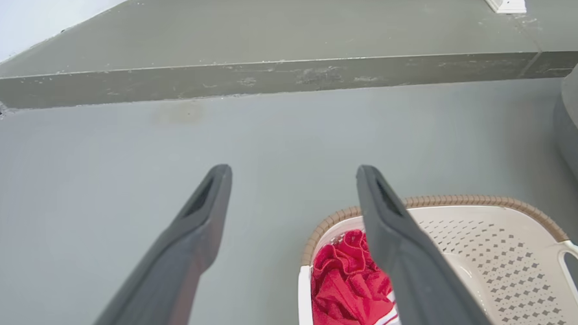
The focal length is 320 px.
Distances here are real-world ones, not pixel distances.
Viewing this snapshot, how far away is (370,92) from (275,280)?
1.297 ft

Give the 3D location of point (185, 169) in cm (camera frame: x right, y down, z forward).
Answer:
(-16.9, 1.0, 51.0)

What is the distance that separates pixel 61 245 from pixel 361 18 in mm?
649

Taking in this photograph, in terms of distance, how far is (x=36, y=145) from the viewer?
1.705ft

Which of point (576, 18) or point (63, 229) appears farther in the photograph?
point (576, 18)

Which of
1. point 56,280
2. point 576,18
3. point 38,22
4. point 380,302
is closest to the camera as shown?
point 380,302

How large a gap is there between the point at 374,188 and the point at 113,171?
0.517m

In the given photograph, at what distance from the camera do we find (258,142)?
1.783ft

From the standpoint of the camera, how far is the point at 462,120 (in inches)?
23.18

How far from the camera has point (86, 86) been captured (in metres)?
0.532

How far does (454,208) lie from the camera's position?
1.160 feet

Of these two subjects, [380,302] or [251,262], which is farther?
[251,262]

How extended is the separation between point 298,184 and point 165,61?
31.0 cm

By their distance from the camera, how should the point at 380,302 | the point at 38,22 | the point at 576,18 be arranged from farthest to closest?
the point at 576,18 → the point at 38,22 → the point at 380,302

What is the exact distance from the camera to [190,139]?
1.773 ft

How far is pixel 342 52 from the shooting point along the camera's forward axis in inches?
22.12

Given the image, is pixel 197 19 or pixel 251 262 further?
pixel 197 19

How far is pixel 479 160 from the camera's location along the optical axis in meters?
0.543

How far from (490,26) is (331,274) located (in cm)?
60.8

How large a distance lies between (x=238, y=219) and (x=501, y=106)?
0.548 metres

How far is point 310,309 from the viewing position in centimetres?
26.9

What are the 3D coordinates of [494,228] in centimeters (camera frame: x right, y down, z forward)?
(24.8, 7.9, 37.6)

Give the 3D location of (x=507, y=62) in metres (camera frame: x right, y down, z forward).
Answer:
(0.429, -0.197, 0.604)
